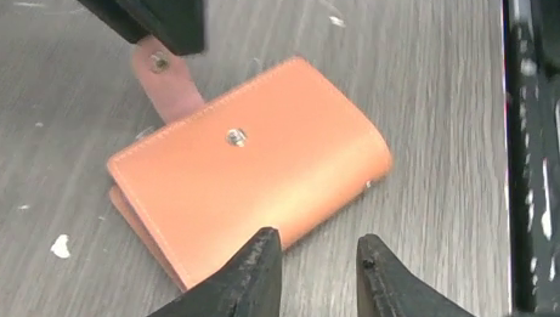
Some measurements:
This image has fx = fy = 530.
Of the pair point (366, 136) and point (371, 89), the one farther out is point (371, 89).
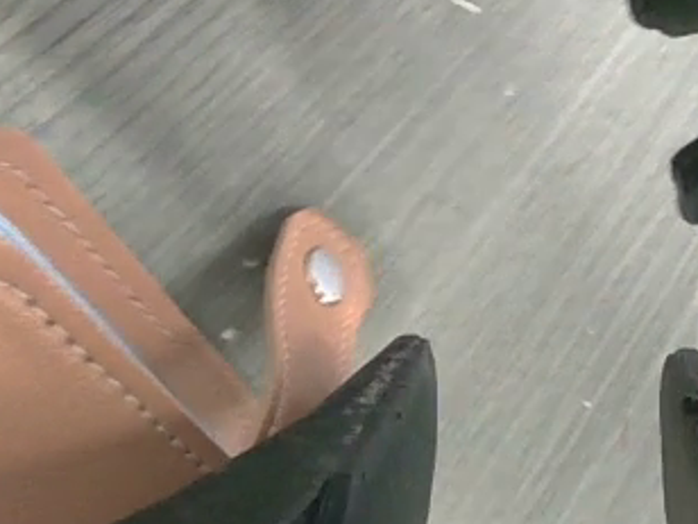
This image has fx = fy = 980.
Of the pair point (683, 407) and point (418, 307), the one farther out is point (418, 307).
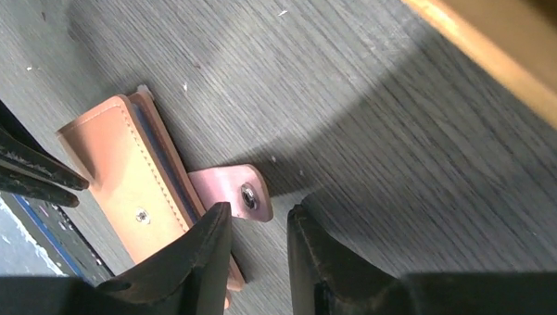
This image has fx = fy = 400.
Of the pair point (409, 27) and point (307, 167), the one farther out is point (307, 167).
